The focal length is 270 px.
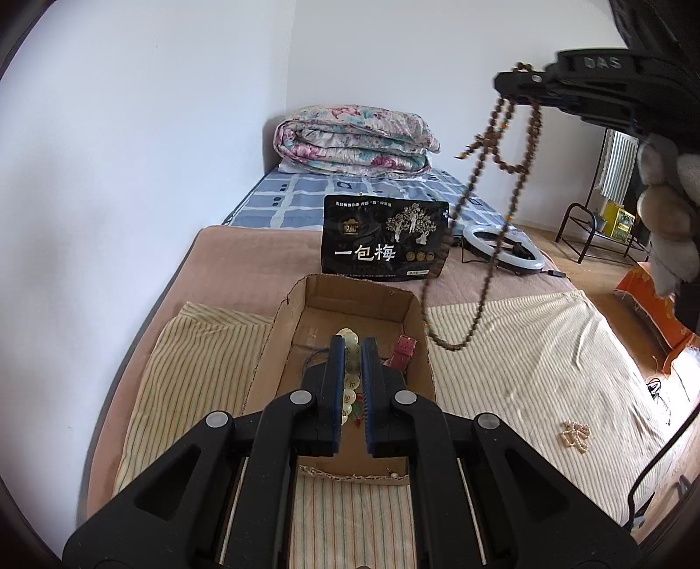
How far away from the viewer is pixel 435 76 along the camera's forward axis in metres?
1.261

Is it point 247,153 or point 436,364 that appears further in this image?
point 247,153

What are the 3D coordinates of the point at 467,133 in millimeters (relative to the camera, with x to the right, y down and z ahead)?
(761, -939, 1478)

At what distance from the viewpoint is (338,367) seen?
3.86 inches

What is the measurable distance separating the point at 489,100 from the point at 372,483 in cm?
197.9

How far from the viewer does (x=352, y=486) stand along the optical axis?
21.0 cm

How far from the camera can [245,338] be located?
1.134 feet

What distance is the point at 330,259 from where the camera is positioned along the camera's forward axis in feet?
1.527

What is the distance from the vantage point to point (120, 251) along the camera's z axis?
0.283 metres

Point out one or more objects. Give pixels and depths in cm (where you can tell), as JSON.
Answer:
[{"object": "pink strap", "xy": [405, 350], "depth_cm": 29.3}, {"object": "long brown bead necklace", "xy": [490, 245]}, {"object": "open cardboard box", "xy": [363, 302], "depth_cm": 39.8}, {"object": "folded floral quilt", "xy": [355, 140], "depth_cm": 107.6}, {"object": "striped cloth", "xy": [525, 350], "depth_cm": 37.4}, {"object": "black snack bag", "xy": [385, 245], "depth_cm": 48.3}]

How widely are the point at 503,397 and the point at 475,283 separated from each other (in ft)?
0.916

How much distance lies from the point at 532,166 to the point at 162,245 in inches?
87.86

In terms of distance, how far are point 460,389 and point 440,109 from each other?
166.0 cm

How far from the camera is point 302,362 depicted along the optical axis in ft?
1.068

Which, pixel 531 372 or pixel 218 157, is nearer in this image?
pixel 531 372

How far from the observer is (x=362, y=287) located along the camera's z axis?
387 mm

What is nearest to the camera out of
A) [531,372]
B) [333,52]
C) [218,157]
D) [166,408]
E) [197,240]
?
[166,408]

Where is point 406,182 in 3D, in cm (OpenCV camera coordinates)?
(25.6, -43.2, 117.8)
